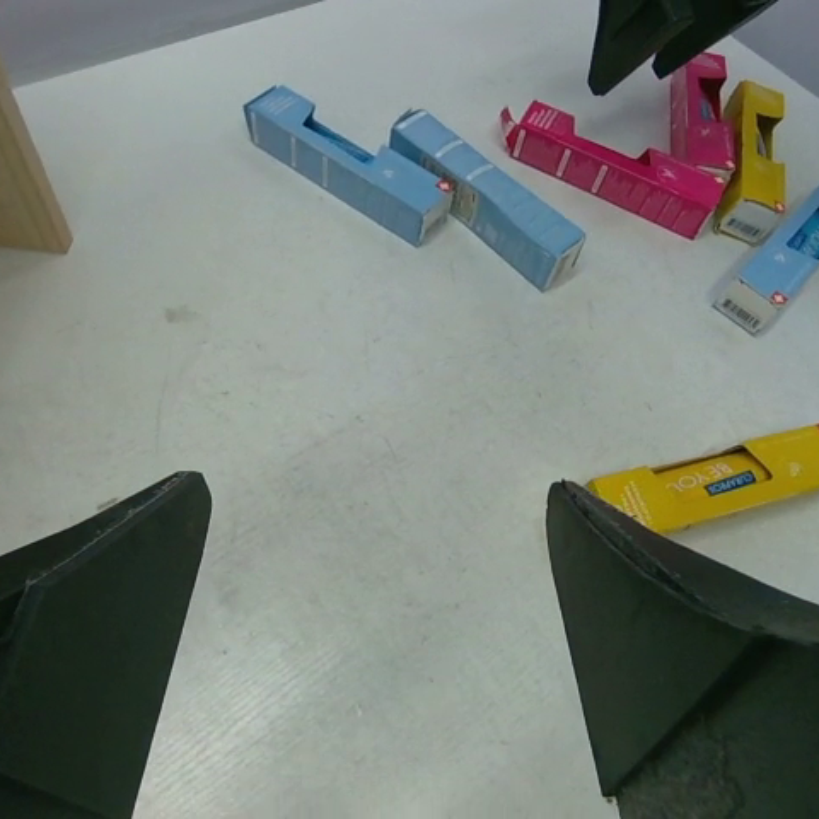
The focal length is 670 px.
Tell me whether the yellow carton located at [778, 468] is left or right of the blue carton located at [384, 186] in the image. Return JSON. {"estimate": "right"}
To get the blue carton located at [384, 186] to the yellow carton located at [778, 468], which way does it have to go in the frame: down or up? Return JSON. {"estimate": "down"}
Would the fingertips end up beyond the yellow carton located at [778, 468] if the gripper moved forward exactly 0.06 m? Return JSON. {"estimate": false}
